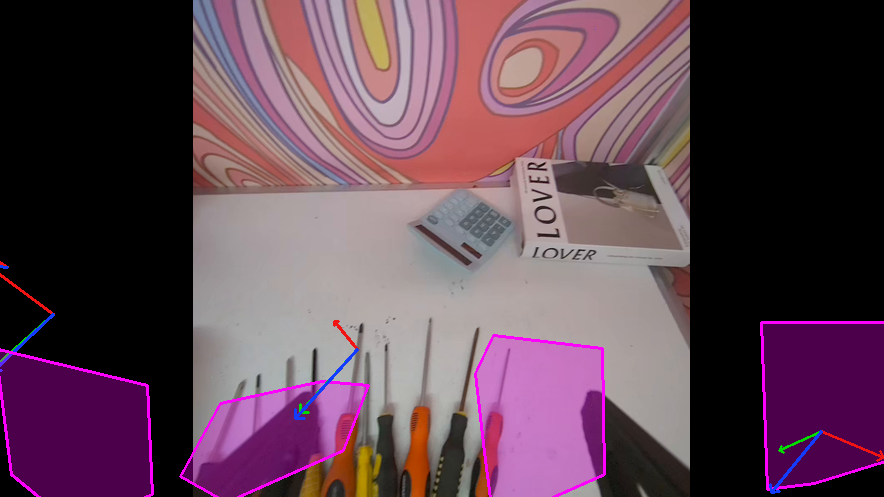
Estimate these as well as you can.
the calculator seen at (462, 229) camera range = 44.0 centimeters.
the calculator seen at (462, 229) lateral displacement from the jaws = Right by 0.6 centimeters.
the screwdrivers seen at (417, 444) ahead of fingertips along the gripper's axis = 11.3 centimeters.
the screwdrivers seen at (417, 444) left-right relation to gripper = Left.
